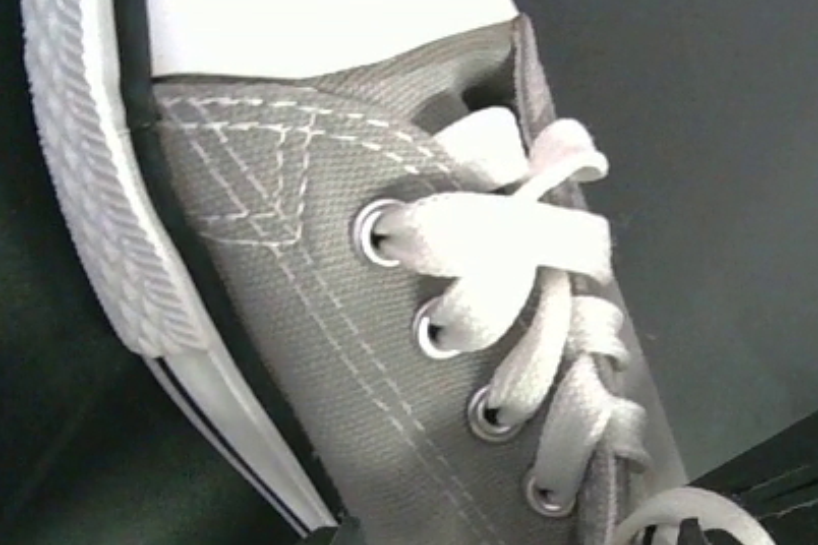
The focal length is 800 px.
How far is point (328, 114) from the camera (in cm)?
10.1
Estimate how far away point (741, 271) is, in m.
0.282
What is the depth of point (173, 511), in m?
0.126
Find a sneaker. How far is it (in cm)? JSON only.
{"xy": [320, 171], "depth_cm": 10.2}
